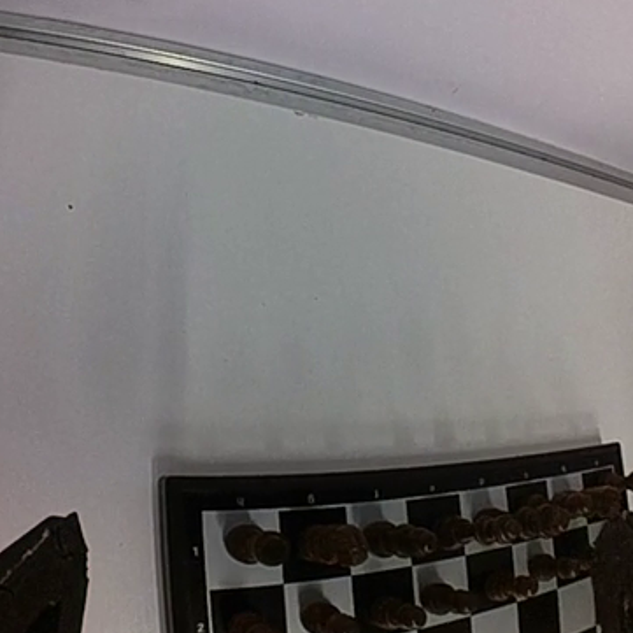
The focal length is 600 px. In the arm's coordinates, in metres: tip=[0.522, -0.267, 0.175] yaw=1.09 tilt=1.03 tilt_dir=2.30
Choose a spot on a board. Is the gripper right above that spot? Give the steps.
Board: pixel (174, 544)
Going straight down, the gripper lands at: (145, 541)
Error right in the picture: about 0.009 m
Error up in the picture: about 0.000 m
Picture right, in the arm's axes = (cos(yaw), sin(yaw)) = (cos(1.09), sin(1.09)) = (0.462, 0.887)
Picture up, in the arm's axes = (-sin(yaw), cos(yaw)) = (-0.887, 0.462)
Move = error right * picture right + error up * picture up = 0.009 * (0.462, 0.887) + 0.000 * (-0.887, 0.462) = (0.004, 0.008) m
Target = tip + move = (0.522, -0.267) + (0.004, 0.008) = (0.526, -0.259) m
Distance to move = sqrt(0.004^2 + 0.008^2) = 0.009 m
Lined up (within 0.02 m)? 0.009 < 0.02, so yes
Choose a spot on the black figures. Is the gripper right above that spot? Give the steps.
Black figures: pixel (411, 544)
Going straight down, the gripper lands at: (145, 541)
Error right in the picture: about 0.093 m
Error up in the picture: about 0.002 m
Picture right, in the arm's axes = (cos(yaw), sin(yaw)) = (cos(1.09), sin(1.09)) = (0.462, 0.887)
Picture up, in the arm's axes = (-sin(yaw), cos(yaw)) = (-0.887, 0.462)
Move = error right * picture right + error up * picture up = 0.093 * (0.462, 0.887) + 0.002 * (-0.887, 0.462) = (0.041, 0.083) m
Target = tip + move = (0.522, -0.267) + (0.041, 0.083) = (0.563, -0.184) m
Distance to move = sqrt(0.041^2 + 0.083^2) = 0.093 m
Lined up (within 0.02 m)? 0.093 >= 0.02, so no
